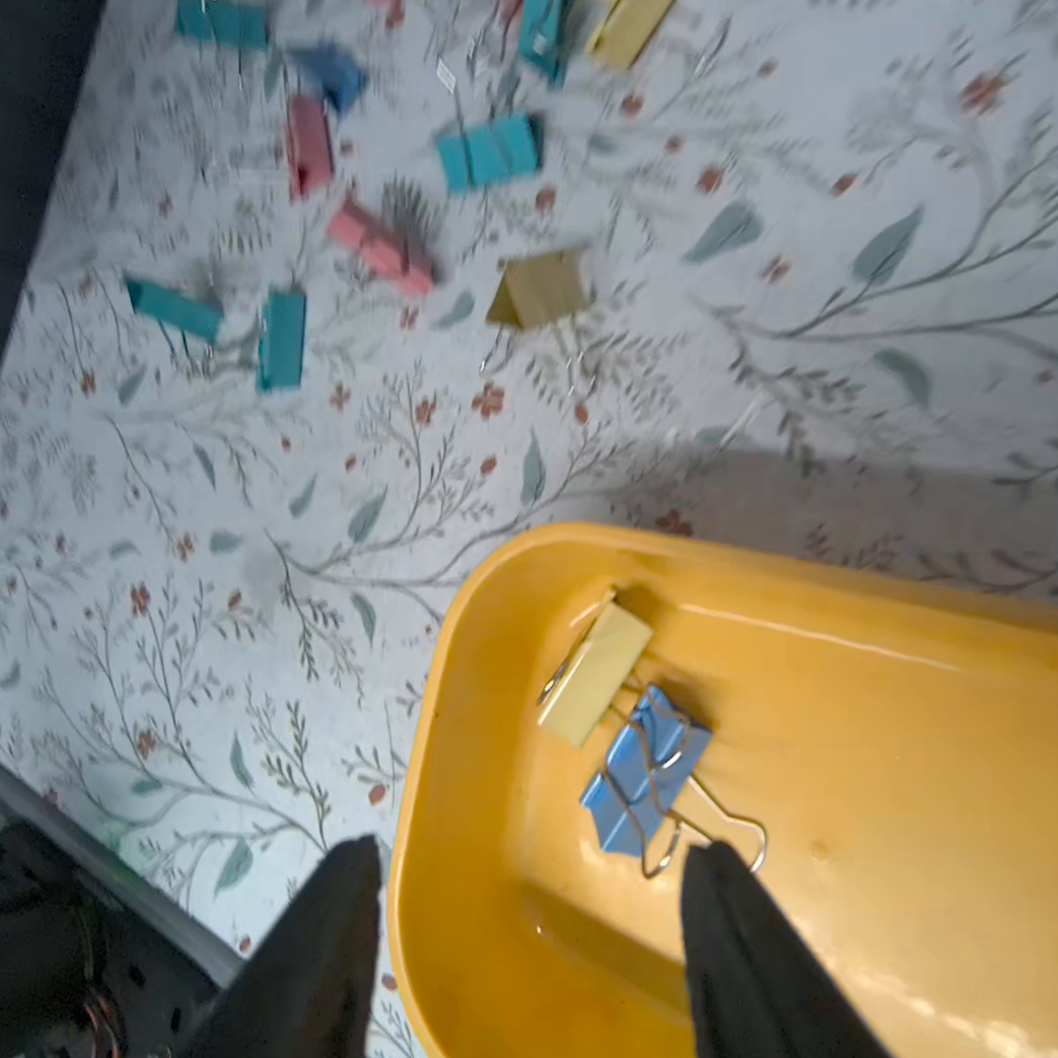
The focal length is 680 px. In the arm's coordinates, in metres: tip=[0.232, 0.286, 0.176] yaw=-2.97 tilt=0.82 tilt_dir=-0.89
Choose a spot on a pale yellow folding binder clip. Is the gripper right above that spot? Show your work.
Pale yellow folding binder clip: pixel (595, 671)
Spot straight below the gripper: (761, 749)
Error right in the picture ~ -0.054 m
Error up in the picture ~ 0.025 m
Picture right, in the arm's axes = (cos(yaw), sin(yaw)) = (cos(-2.97), sin(-2.97)) = (-0.985, -0.171)
Picture up, in the arm's axes = (-sin(yaw), cos(yaw)) = (0.171, -0.985)
Move = error right * picture right + error up * picture up = -0.054 * (-0.985, -0.171) + 0.025 * (0.171, -0.985) = (0.057, -0.015) m
Target = tip + move = (0.232, 0.286) + (0.057, -0.015) = (0.289, 0.271) m
Length of the move = sqrt(0.057**2 + (-0.015)**2) = 0.059 m
Lined up (within 0.02 m)? 0.059 >= 0.02, so no
